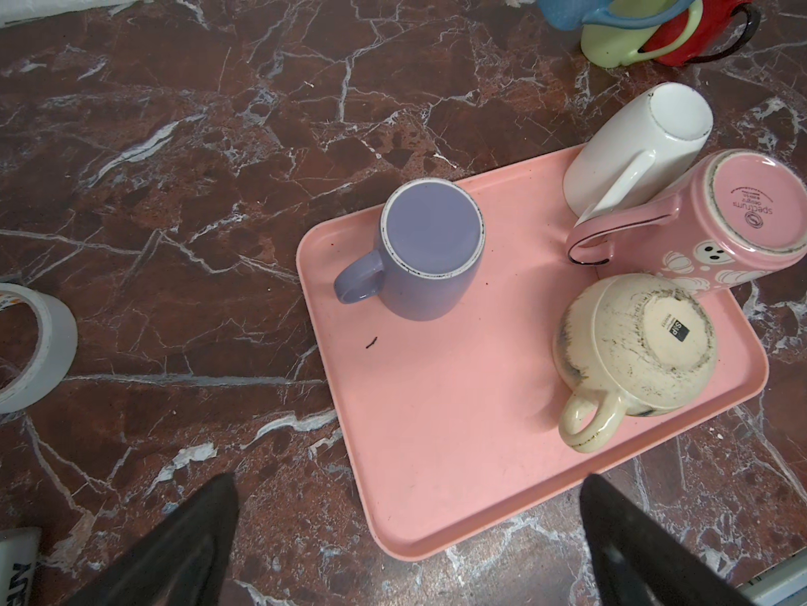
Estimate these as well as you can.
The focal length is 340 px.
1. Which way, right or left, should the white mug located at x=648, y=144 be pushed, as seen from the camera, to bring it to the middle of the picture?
Left.
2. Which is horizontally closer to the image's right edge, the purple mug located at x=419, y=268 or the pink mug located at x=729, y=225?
The pink mug.
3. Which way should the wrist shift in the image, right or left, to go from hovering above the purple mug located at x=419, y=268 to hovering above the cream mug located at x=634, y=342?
Right.
